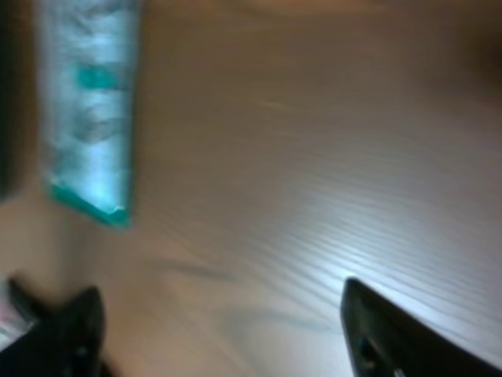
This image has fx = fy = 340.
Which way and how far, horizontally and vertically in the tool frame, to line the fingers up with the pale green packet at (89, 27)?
11.6 cm left / 7.6 cm up
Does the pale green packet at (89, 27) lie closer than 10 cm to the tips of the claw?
nope
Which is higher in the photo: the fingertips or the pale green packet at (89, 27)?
the pale green packet at (89, 27)
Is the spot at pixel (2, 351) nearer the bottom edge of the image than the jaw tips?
yep
